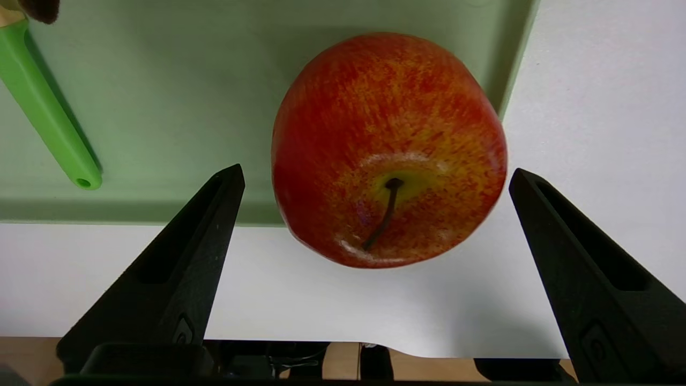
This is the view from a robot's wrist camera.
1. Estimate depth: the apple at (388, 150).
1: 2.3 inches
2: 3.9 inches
2
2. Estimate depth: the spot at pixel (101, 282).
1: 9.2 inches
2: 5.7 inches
1
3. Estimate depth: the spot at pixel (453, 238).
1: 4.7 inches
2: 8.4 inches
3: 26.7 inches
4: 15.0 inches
1
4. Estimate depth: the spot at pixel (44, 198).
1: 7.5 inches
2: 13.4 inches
1
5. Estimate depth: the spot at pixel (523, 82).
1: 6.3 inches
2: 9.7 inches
1
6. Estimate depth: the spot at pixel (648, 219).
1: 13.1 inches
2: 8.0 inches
2
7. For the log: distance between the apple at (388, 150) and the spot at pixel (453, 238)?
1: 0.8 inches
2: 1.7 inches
2
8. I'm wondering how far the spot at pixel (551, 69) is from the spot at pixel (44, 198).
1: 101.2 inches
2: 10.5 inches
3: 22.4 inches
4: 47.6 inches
2
